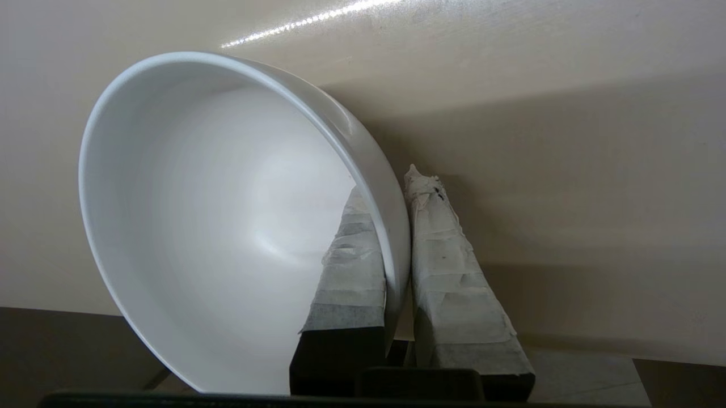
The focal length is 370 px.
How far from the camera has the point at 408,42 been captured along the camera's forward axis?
13.5cm

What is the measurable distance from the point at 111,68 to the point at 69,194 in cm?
10.3

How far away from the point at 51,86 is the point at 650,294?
31.1cm

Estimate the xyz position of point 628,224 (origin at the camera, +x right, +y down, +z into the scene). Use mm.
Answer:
(95, 7, 131)

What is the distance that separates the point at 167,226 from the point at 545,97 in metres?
0.151

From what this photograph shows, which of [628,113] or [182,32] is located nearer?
[628,113]

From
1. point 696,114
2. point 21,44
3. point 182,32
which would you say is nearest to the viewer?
point 696,114

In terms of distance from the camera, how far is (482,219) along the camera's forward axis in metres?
0.151

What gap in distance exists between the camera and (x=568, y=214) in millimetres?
138

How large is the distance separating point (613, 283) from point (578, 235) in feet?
0.079

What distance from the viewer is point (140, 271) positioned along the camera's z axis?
0.141 meters

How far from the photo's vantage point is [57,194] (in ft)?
0.787

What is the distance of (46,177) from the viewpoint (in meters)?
0.237

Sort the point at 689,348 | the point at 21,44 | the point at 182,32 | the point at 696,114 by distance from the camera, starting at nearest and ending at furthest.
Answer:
the point at 696,114 → the point at 689,348 → the point at 182,32 → the point at 21,44

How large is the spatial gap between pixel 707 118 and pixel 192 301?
194 millimetres

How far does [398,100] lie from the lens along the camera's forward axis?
143mm

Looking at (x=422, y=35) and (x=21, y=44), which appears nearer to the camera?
(x=422, y=35)

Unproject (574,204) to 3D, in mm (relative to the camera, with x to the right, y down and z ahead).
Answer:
(78, 0, 136)

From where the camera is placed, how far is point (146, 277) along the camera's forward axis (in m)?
0.142

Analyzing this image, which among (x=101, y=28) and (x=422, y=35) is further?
(x=101, y=28)

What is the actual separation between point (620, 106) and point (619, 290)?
7.1cm

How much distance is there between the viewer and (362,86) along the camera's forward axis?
145 mm

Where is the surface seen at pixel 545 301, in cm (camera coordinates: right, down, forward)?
(7.6, 4.0, 15.3)
